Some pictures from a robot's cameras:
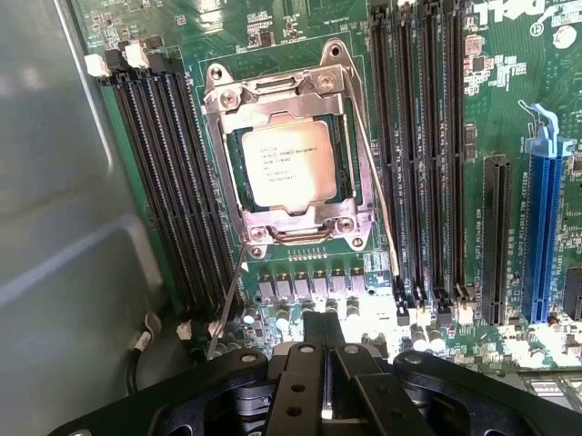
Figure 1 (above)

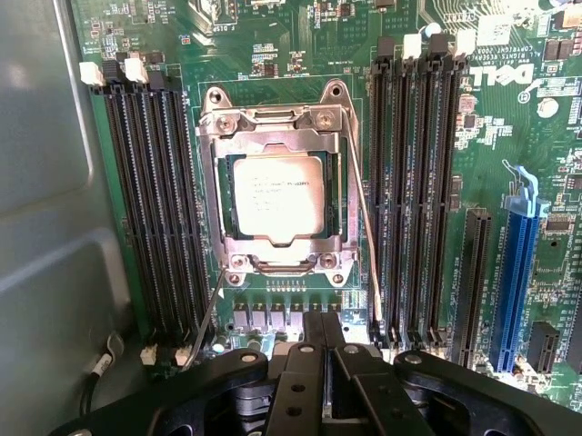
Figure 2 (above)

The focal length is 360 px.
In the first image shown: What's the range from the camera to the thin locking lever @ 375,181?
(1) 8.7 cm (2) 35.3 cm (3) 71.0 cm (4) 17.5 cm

4

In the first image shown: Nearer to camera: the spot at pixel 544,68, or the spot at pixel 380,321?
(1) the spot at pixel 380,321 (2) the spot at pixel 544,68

2

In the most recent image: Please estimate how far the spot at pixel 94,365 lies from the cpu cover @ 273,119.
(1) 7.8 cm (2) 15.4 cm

2

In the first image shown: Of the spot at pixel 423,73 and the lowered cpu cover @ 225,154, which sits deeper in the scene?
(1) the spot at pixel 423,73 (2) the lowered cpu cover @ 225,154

2

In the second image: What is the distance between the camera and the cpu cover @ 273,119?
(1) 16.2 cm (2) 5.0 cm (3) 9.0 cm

1

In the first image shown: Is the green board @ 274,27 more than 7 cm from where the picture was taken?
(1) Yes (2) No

1

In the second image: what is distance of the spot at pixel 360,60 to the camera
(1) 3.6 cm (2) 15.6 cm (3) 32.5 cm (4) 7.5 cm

2

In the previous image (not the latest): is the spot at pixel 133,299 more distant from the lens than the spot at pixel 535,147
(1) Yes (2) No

1

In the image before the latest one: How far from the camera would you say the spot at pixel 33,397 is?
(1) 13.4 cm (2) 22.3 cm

1

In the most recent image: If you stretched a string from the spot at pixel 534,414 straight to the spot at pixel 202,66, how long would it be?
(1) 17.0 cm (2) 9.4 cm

1

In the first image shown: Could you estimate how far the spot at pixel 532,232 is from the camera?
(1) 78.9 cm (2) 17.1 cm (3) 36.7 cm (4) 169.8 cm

2

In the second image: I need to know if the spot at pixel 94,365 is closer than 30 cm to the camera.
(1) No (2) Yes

2

